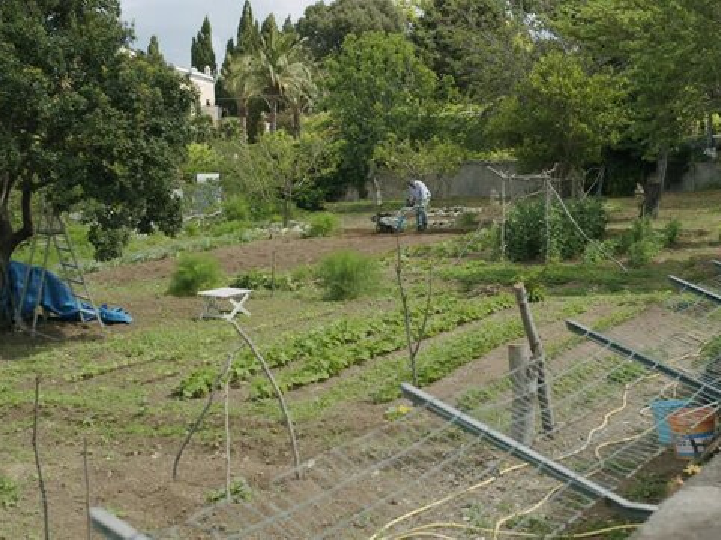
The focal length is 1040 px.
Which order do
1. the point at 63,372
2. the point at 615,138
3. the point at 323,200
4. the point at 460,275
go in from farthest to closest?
1. the point at 323,200
2. the point at 615,138
3. the point at 460,275
4. the point at 63,372

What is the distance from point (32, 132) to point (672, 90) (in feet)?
39.9

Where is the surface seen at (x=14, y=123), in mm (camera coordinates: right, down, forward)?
(-4614, -1952, 13821)

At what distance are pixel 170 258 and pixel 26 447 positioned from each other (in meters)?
14.9

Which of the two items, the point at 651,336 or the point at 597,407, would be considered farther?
the point at 651,336

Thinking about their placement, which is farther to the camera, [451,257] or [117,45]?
[451,257]

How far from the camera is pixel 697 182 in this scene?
37.2m

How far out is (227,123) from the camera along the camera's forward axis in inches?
1869

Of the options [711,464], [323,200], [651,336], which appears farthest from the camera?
[323,200]

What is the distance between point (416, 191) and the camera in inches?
1065

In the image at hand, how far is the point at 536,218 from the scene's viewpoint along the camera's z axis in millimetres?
19971

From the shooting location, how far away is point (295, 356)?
11.9 meters

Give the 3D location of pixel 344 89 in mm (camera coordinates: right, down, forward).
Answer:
(-623, -7143, 40997)

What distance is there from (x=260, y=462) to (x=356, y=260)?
873 centimetres

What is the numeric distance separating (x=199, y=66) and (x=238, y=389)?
60588 millimetres

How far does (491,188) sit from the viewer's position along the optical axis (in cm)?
4012

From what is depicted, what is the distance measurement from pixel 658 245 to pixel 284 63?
106ft

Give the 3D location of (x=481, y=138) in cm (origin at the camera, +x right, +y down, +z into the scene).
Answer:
(400, -435, 3443)

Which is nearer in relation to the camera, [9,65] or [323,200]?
[9,65]

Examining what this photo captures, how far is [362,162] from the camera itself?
40.6 metres

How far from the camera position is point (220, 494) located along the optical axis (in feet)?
23.1

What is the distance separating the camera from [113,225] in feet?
46.4

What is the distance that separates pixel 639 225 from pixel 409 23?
42397 mm
